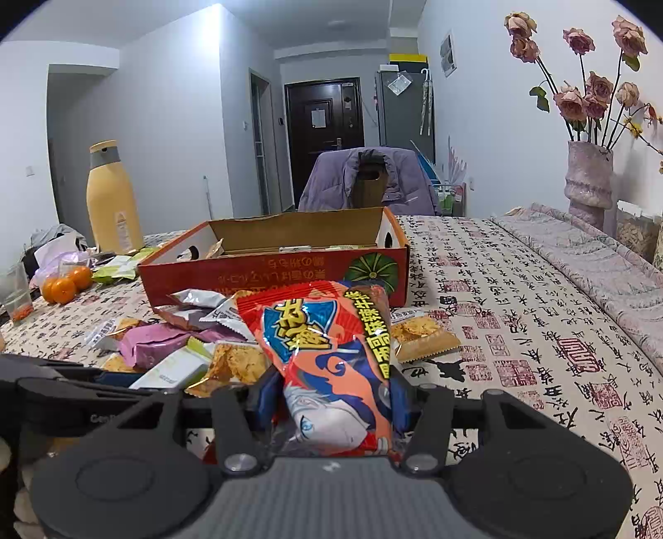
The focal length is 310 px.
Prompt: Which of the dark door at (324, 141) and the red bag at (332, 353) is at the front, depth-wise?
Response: The red bag is the nearer one.

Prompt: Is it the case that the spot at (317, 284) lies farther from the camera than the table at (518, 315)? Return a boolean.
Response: False

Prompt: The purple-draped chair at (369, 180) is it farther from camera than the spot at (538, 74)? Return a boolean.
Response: True

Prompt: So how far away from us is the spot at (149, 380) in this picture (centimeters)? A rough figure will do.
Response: 21 centimeters.

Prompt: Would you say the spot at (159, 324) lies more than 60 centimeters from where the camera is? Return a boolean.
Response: False

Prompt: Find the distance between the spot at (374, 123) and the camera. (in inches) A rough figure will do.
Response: Maybe 165 inches.

